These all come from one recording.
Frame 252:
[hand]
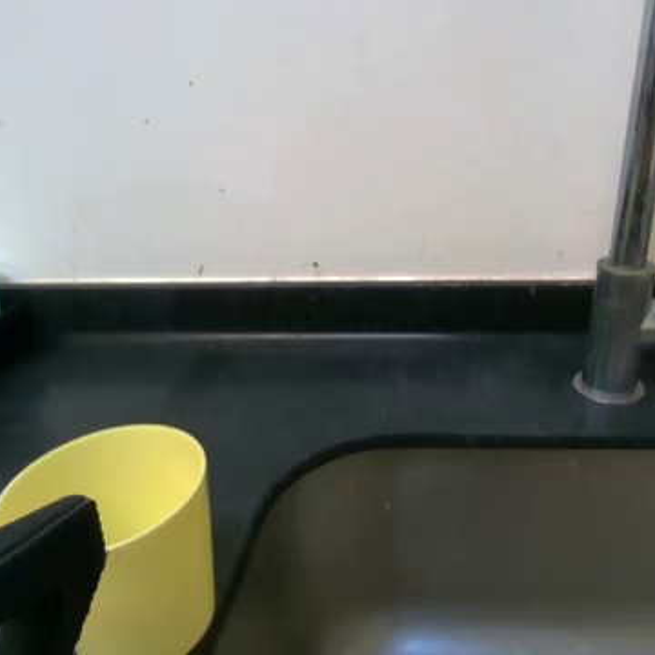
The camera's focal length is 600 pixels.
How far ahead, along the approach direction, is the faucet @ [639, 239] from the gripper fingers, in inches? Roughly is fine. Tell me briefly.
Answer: Estimated 12 inches.
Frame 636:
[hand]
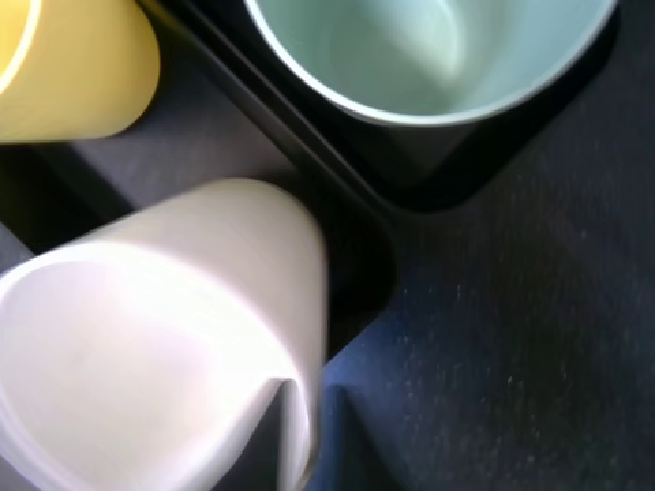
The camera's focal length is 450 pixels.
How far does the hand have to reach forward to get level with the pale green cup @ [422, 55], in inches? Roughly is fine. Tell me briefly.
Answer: 4 inches more.
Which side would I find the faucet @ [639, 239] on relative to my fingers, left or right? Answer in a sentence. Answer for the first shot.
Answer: Pretty sure it's right.
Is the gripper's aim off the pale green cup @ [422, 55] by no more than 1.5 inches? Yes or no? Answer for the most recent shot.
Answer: no
